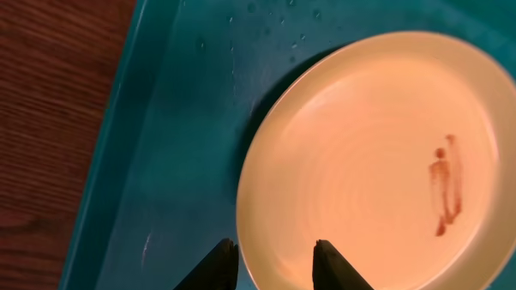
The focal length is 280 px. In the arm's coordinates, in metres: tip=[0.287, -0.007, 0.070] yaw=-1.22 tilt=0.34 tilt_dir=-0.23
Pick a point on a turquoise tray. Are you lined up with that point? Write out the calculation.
Turquoise tray: at (218, 51)
Going straight down, the gripper lands at: (251, 192)
Error right in the image ≈ -0.018 m
Error up in the image ≈ 0.077 m
Image right, in the arm's axes = (cos(yaw), sin(yaw)) = (cos(-1.22), sin(-1.22)) = (0.344, -0.939)
Image up, in the arm's axes = (-sin(yaw), cos(yaw)) = (0.939, 0.344)
Move = error right × image right + error up × image up = -0.018 × (0.344, -0.939) + 0.077 × (0.939, 0.344) = (0.066, 0.043) m
Goal = tip + move = (0.287, -0.007) + (0.066, 0.043) = (0.353, 0.036) m
Length of the move = √(0.066² + 0.043²) = 0.079 m
Lined up (within 0.02 m)? 0.079 ≥ 0.02, so no
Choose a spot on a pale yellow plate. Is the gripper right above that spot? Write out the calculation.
Pale yellow plate: at (391, 169)
Going straight down, the gripper lands at: (251, 192)
Error right in the image ≈ 0.089 m
Error up in the image ≈ 0.010 m
Image right, in the arm's axes = (cos(yaw), sin(yaw)) = (cos(-1.22), sin(-1.22)) = (0.344, -0.939)
Image up, in the arm's axes = (-sin(yaw), cos(yaw)) = (0.939, 0.344)
Move = error right × image right + error up × image up = 0.089 × (0.344, -0.939) + 0.010 × (0.939, 0.344) = (0.040, -0.080) m
Goal = tip + move = (0.287, -0.007) + (0.040, -0.080) = (0.327, -0.087) m
Length of the move = √(0.040² + (-0.080)²) = 0.089 m
Lined up (within 0.02 m)? 0.089 ≥ 0.02, so no
